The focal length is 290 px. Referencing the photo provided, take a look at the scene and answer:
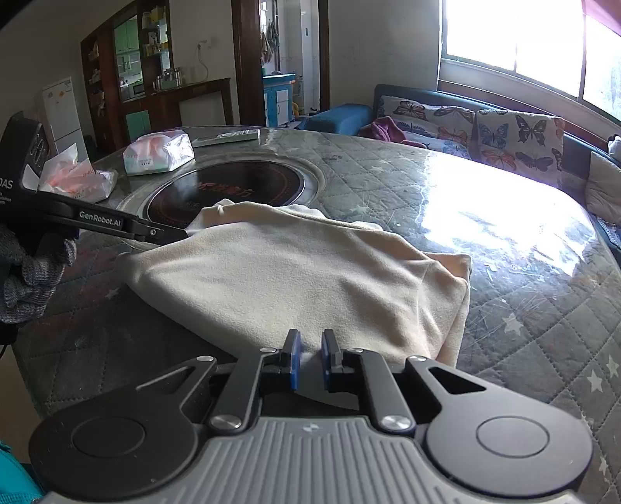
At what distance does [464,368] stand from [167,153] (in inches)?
20.14

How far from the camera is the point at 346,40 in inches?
59.92

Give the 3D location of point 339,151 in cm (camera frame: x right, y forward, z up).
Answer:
(5.0, 48.8, 21.3)

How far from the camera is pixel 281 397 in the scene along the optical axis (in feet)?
0.454

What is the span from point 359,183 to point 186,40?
2844mm

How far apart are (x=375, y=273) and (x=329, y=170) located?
0.853 feet

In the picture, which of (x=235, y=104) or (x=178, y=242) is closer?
(x=178, y=242)

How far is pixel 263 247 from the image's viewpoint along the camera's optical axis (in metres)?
0.228

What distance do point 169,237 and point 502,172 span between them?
0.565 metres

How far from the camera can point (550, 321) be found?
0.593 ft

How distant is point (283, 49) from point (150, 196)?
422.7 centimetres

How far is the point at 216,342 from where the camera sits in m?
0.151

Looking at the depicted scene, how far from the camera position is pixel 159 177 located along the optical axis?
441 millimetres

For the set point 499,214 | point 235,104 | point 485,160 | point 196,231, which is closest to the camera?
point 196,231

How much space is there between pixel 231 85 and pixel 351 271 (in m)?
2.593

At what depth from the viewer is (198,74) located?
2.099 metres

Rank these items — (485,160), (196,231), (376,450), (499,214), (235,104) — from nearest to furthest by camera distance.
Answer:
(376,450) < (196,231) < (499,214) < (485,160) < (235,104)

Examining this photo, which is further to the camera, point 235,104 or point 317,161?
point 235,104

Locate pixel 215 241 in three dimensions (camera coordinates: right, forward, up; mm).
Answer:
(-80, 229, 23)

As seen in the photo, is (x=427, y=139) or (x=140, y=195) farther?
(x=427, y=139)

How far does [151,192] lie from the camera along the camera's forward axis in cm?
39.8

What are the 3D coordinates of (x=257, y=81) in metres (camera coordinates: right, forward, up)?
(-0.482, 2.154, 1.689)

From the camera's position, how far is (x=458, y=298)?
0.183m
